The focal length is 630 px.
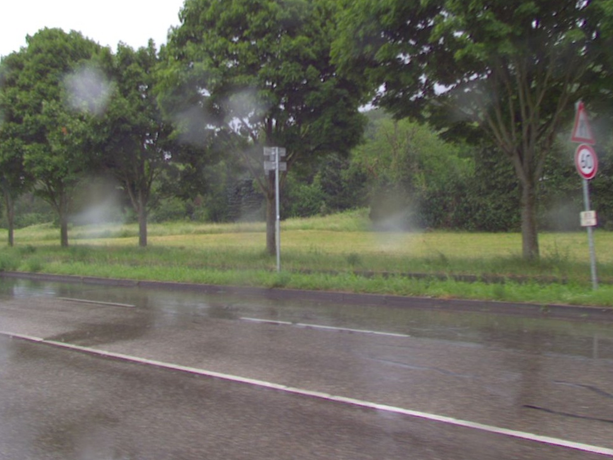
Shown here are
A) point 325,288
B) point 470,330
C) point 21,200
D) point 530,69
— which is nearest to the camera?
point 470,330

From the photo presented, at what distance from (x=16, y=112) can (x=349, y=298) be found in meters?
27.6

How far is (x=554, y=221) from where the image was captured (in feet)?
147

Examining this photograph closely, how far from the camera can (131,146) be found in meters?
26.7

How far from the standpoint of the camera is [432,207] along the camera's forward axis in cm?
5151

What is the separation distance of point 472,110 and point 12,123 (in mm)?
27543

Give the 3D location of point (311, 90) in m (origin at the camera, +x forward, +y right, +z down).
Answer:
(21.17, 0.14, -4.56)

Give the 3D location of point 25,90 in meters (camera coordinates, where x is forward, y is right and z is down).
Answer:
(34.43, -16.05, -7.73)

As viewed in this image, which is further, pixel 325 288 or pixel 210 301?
pixel 210 301

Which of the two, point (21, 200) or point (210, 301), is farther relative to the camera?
point (21, 200)

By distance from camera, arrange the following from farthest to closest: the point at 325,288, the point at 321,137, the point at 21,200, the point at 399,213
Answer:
the point at 399,213, the point at 21,200, the point at 321,137, the point at 325,288

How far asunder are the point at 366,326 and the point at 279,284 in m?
2.26

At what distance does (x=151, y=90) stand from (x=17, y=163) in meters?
11.2

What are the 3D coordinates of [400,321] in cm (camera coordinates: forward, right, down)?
(1297, 185, 179)

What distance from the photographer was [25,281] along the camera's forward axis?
867 inches

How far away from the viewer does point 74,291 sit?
20106 mm

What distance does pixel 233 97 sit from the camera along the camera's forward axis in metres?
19.2

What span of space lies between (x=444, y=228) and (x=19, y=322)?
142 ft

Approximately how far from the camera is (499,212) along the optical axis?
47150 millimetres

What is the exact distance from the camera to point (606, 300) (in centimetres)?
1059

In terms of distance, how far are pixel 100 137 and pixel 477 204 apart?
101 ft

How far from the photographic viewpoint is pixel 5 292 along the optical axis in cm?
2374

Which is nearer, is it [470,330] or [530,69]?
[470,330]
